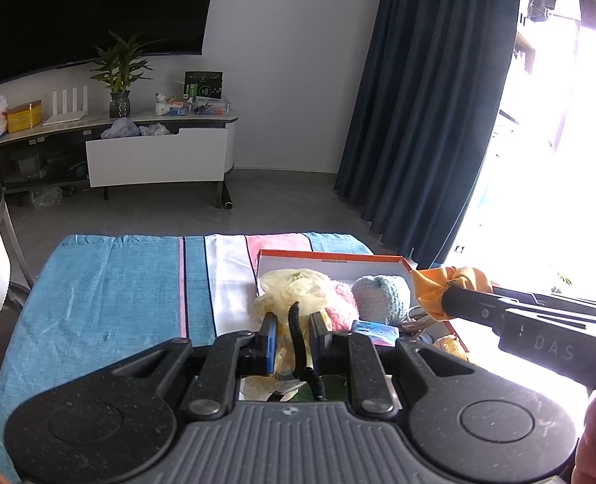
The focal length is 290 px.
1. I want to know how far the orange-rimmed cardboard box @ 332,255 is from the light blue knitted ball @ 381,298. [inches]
Roughly 4.2 inches
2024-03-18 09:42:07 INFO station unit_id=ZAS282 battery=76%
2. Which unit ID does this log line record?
ZAS282
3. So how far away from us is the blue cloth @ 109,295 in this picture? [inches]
Roughly 13.0 inches
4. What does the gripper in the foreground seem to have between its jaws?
It seems to have a pale yellow, crinkly bundle with a black strap-like piece between its jaws.
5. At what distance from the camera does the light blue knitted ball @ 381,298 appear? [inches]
Roughly 13.1 inches
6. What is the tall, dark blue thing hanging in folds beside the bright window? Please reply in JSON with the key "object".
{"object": "curtain"}
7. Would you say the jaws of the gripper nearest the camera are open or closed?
The jaws are open, with a gap between them.
